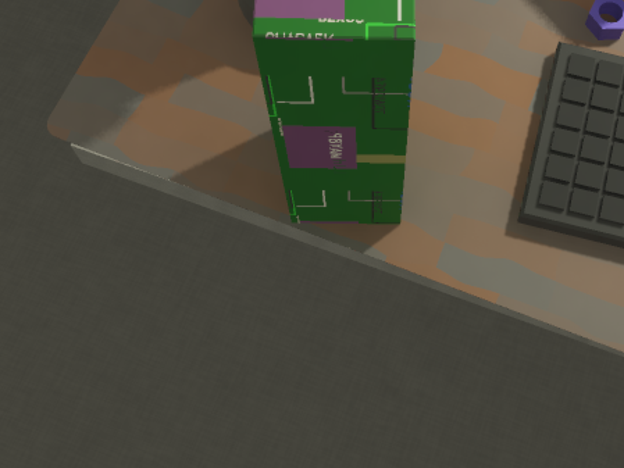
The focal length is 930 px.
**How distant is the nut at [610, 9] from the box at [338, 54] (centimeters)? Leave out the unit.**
30.1

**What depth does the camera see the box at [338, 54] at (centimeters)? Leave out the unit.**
39.8

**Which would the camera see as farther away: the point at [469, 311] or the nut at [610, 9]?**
point at [469, 311]

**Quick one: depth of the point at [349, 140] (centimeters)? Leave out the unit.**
47.1

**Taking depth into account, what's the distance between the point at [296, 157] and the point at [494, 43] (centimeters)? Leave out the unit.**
20.2

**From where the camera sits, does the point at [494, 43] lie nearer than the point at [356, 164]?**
No

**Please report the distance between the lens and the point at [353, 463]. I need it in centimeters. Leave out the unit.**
123.5

